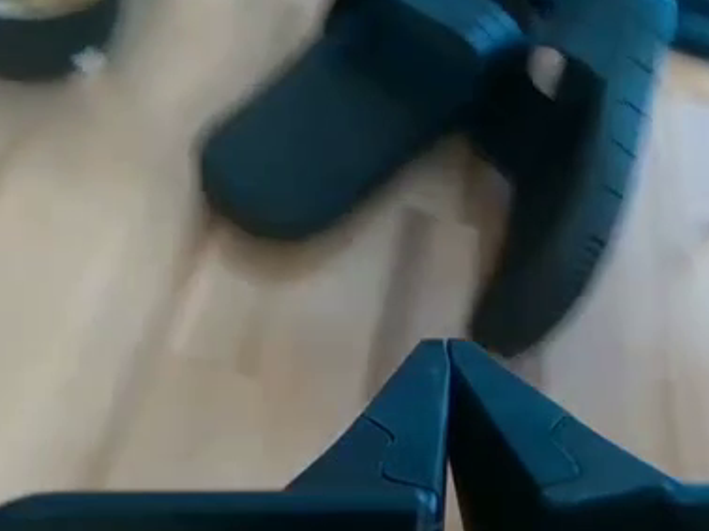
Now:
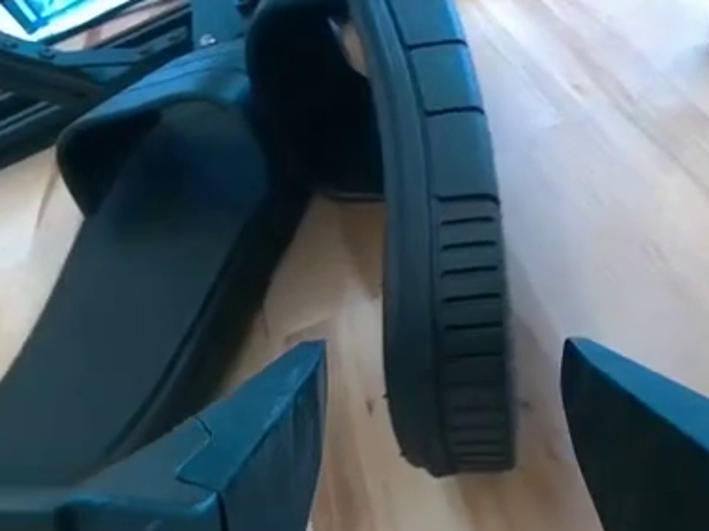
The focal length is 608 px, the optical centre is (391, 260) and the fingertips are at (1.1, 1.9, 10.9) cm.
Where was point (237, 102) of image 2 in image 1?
[483, 58]
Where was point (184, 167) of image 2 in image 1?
[403, 52]
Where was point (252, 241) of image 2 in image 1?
[415, 142]
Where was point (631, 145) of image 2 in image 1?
[647, 250]
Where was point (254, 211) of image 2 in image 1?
[430, 125]
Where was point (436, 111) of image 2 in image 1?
[607, 195]
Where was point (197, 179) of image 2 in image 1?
[406, 68]
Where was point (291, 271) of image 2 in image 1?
[421, 166]
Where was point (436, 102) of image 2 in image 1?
[610, 182]
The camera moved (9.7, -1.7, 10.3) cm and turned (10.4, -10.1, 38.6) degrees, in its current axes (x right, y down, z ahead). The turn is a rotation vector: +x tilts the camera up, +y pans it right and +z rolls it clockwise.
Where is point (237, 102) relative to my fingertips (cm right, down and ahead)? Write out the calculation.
In image 1: (483, 58)
Lens distortion: small
Corrected for the turn = (483, 58) rotated by (-10.4, 10.1, -38.6) degrees = (472, 117)
Disparity in x = 472 - 237 = 235 px
Pixels from centre = 472 - 391 = 81 px
Depth = (focal length * move right - pixels from centre * move ahead) / disparity = (608 * 9.7 - 81 * 10.3) / 235 = (5897.6 - 834.3) / 235 = 5063.3 / 235 = 21.5 cm
Right of the camera = (x - centre x) * depth / focal length = (237 - 391) * 21.5 / 608 = -5.4 cm
Down from the camera = (y - centre y) * depth / focal length = (102 - 260) * 21.5 / 608 = -5.6 cm
From the fingertips = (right, down, depth) - fingertips = (-5.4, -5.6, 21.5) - (1.1, 1.9, 10.9) = (-6.5, -7.5, 10.6) cm
Between the fingers? no
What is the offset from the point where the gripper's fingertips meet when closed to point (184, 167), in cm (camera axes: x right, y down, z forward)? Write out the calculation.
In image 1: (403, 52)
Lens distortion: small
Corrected for the turn = (403, 52) rotated by (-10.4, 10.1, -38.6) degrees = (408, 164)
Disparity in x = 408 - 184 = 224 px
Pixels from centre = 408 - 391 = 17 px
Depth = (focal length * move right - pixels from centre * move ahead) / disparity = (608 * 9.7 - 17 * 10.3) / 224 = (5897.6 - 175.1) / 224 = 5722.5 / 224 = 25.5 cm
Right of the camera = (x - centre x) * depth / focal length = (184 - 391) * 25.5 / 608 = -8.7 cm
Down from the camera = (y - centre y) * depth / focal length = (167 - 260) * 25.5 / 608 = -3.9 cm
From the fingertips = (right, down, depth) - fingertips = (-8.7, -3.9, 25.5) - (1.1, 1.9, 10.9) = (-9.8, -5.8, 14.6) cm
Between the fingers? no
